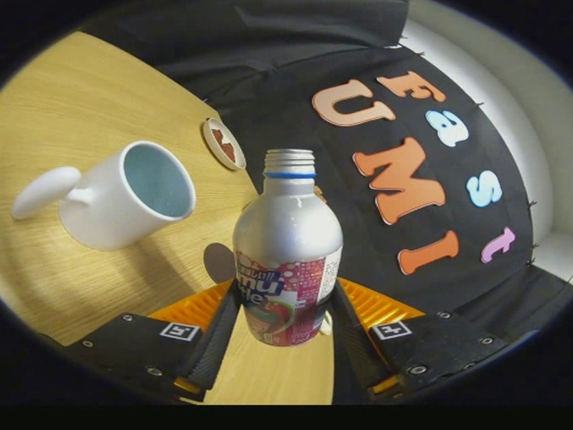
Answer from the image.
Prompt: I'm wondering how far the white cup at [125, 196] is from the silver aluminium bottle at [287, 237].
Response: 10.1cm.

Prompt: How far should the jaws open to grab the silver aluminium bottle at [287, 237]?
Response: 6.0cm.

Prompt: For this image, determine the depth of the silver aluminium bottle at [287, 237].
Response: 10.6cm.

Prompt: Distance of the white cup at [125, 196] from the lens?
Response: 11.2cm.

